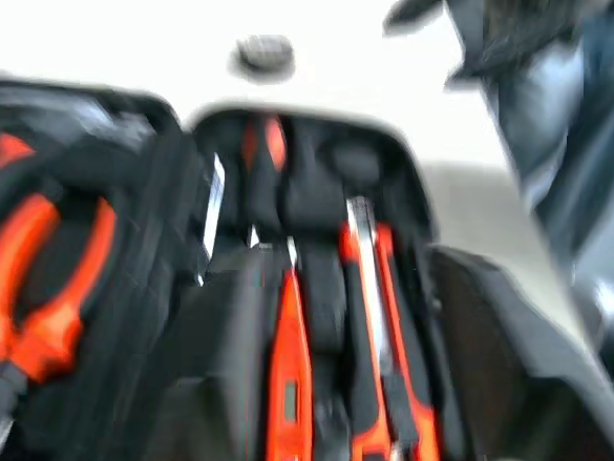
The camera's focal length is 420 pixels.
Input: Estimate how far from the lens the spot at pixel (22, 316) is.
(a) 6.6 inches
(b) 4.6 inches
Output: (a) 6.6 inches
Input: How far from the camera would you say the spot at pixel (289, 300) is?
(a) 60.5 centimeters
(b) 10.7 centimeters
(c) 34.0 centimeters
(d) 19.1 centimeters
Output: (d) 19.1 centimeters
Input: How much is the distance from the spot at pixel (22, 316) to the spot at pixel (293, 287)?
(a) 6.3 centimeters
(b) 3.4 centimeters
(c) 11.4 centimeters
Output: (c) 11.4 centimeters
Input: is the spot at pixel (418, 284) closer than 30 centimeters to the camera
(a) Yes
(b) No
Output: (a) Yes
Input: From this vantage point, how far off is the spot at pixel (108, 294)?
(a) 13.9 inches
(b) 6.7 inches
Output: (b) 6.7 inches
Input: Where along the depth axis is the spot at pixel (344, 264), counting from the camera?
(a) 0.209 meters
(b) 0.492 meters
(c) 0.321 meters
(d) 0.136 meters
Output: (a) 0.209 meters
